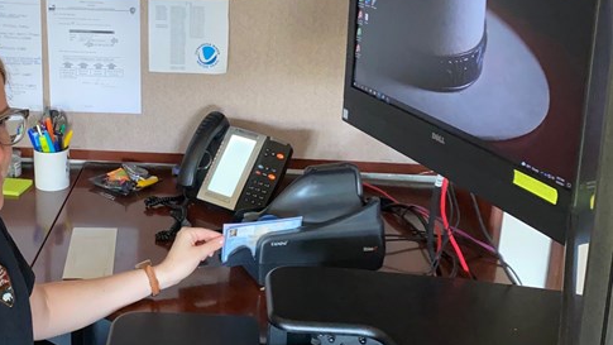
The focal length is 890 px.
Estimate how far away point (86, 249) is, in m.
1.527
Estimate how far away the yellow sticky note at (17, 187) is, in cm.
177.7
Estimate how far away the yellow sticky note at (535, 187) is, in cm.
105.4
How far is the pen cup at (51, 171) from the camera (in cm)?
176.8
